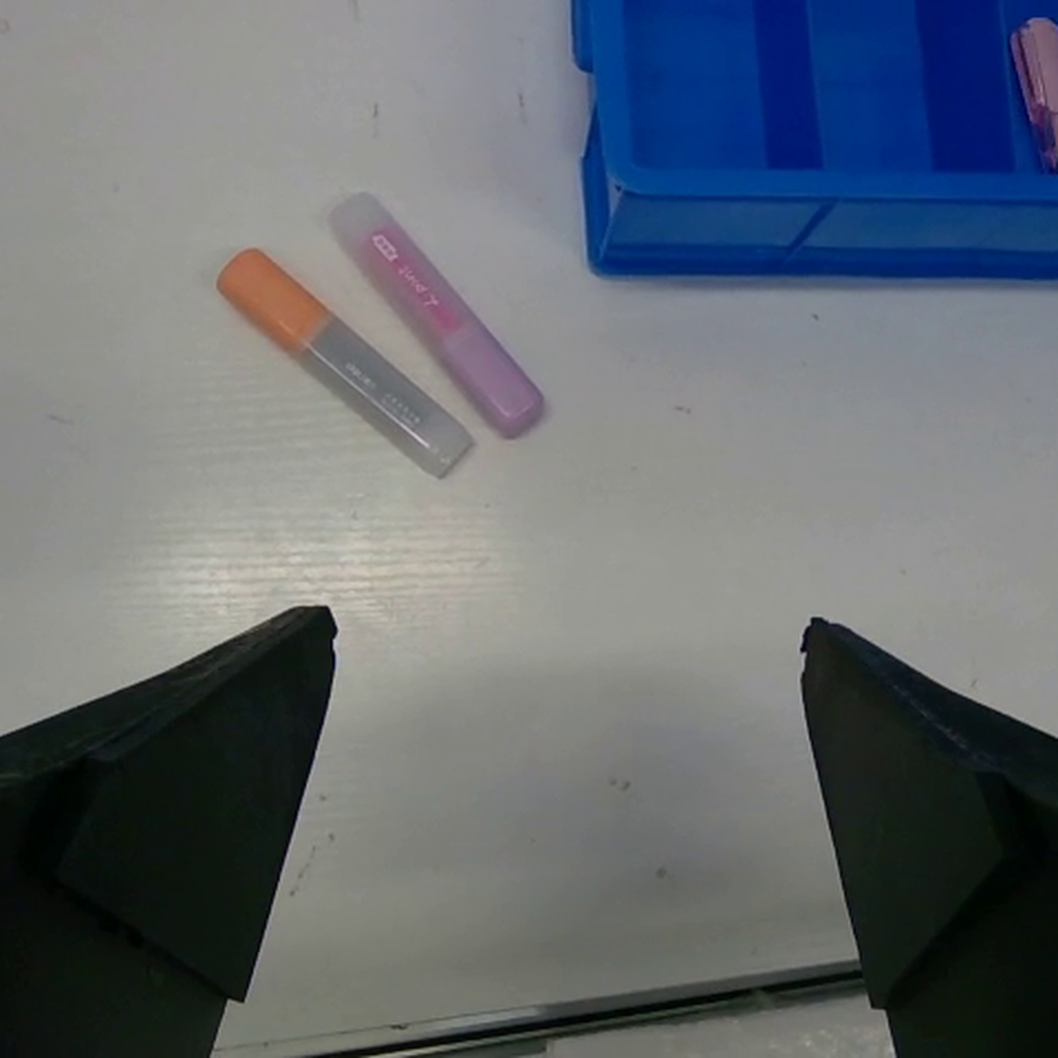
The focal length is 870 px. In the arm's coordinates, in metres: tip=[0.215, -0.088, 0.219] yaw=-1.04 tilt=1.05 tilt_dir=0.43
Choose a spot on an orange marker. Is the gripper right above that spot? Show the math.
Orange marker: at (272, 298)
Spot straight below the gripper: (495, 656)
Gap right in the picture ≈ -0.092 m
Gap up in the picture ≈ 0.138 m
Picture right, in the arm's axes = (cos(yaw), sin(yaw)) = (cos(-1.04), sin(-1.04)) = (0.506, -0.862)
Picture up, in the arm's axes = (-sin(yaw), cos(yaw)) = (0.862, 0.506)
Move = gap right · picture right + gap up · picture up = -0.092 · (0.506, -0.862) + 0.138 · (0.862, 0.506) = (0.072, 0.149) m
Goal = tip + move = (0.215, -0.088) + (0.072, 0.149) = (0.287, 0.061) m
Length of the move = √(0.072² + 0.149²) = 0.165 m
Lined up (within 0.02 m)? 0.165 ≥ 0.02, so no
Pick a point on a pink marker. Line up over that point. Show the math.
Pink marker: at (373, 241)
Spot straight below the gripper: (495, 656)
Gap right in the picture ≈ -0.054 m
Gap up in the picture ≈ 0.166 m
Picture right, in the arm's axes = (cos(yaw), sin(yaw)) = (cos(-1.04), sin(-1.04)) = (0.506, -0.862)
Picture up, in the arm's axes = (-sin(yaw), cos(yaw)) = (0.862, 0.506)
Move = gap right · picture right + gap up · picture up = -0.054 · (0.506, -0.862) + 0.166 · (0.862, 0.506) = (0.116, 0.131) m
Goal = tip + move = (0.215, -0.088) + (0.116, 0.131) = (0.331, 0.043) m
Length of the move = √(0.116² + 0.131²) = 0.175 m
Already lined up (within 0.02 m)? 0.175 ≥ 0.02, so no
